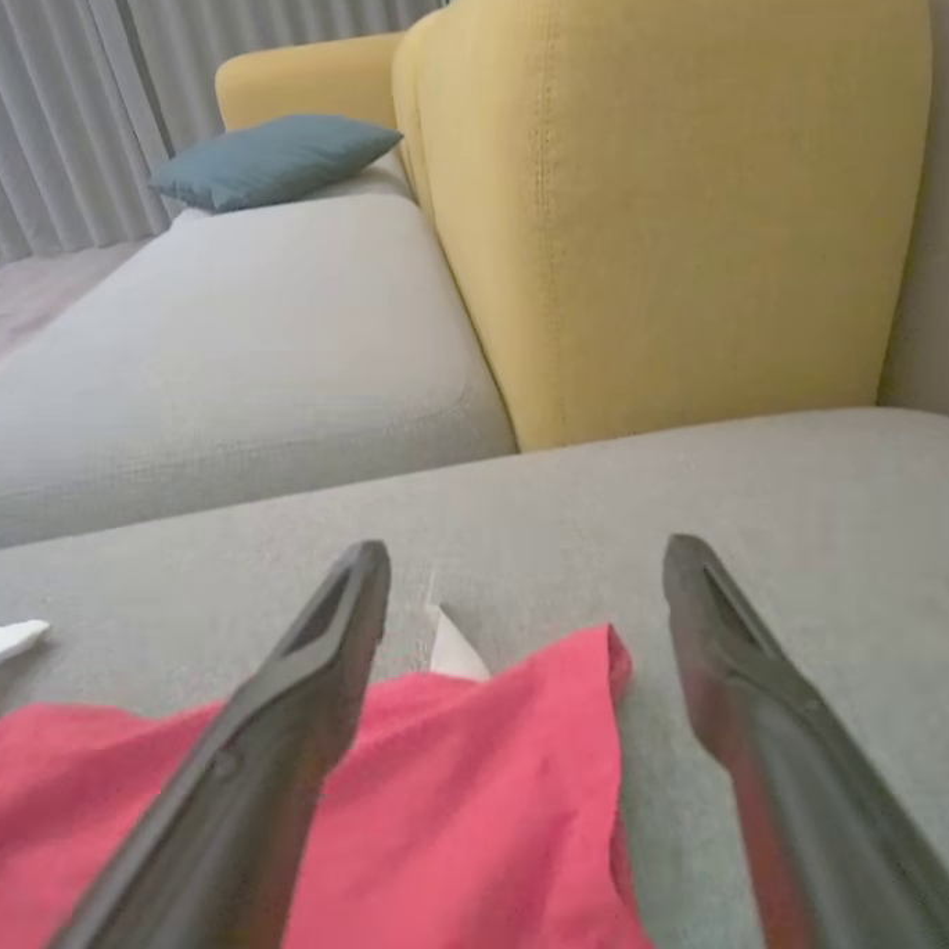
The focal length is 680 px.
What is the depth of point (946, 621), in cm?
27.3
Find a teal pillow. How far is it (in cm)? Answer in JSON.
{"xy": [266, 164], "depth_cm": 146.8}
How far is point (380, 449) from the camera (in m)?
0.58
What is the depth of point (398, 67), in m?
1.72
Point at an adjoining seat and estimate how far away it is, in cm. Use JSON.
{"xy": [259, 371], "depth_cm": 62.8}
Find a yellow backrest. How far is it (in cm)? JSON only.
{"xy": [665, 99], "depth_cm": 42.3}
